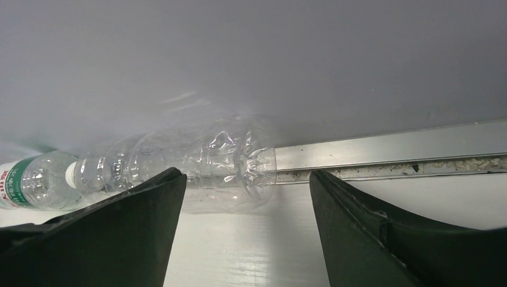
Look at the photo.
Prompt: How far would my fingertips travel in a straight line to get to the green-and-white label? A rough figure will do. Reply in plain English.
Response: The gap from the gripper tips to the green-and-white label is around 0.28m.

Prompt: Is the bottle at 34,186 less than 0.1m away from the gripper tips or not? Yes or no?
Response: No

